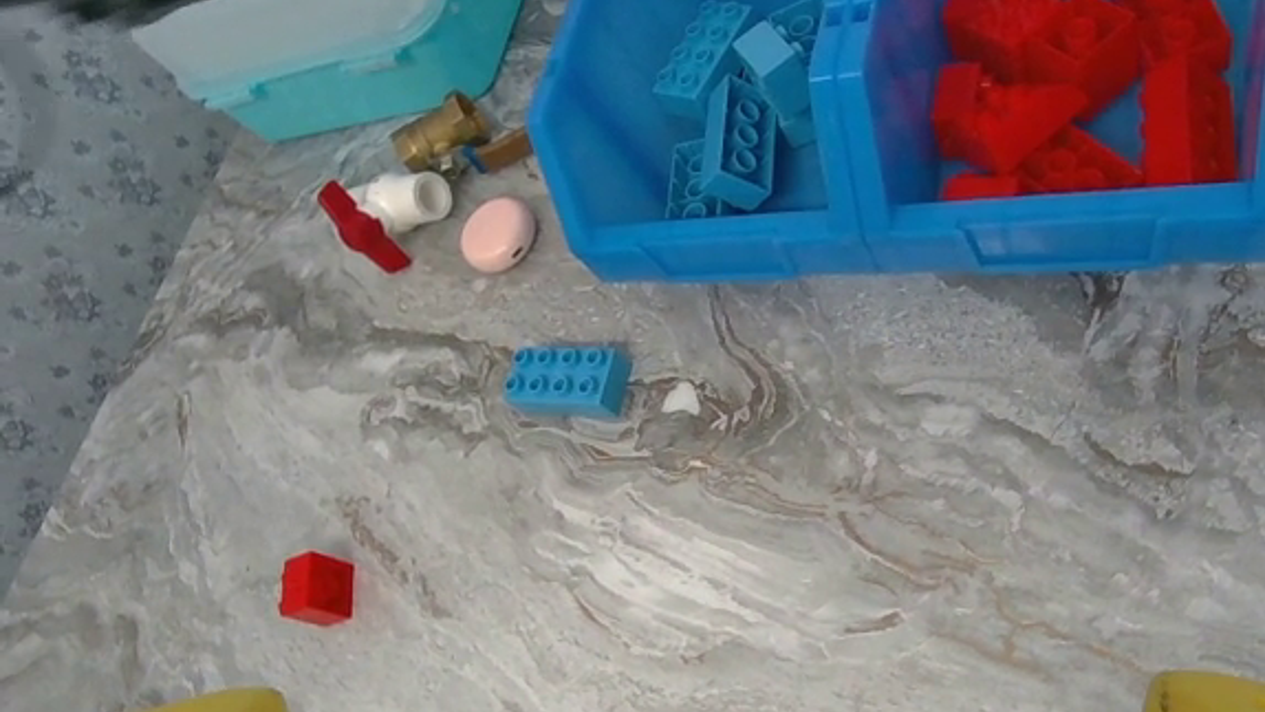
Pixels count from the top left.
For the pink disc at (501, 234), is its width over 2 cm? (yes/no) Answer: yes
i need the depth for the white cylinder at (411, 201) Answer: Its depth is about 54.5 cm.
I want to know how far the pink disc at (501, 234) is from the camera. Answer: Depth: 51.9 cm.
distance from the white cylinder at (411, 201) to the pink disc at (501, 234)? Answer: Close to 7.4 cm.
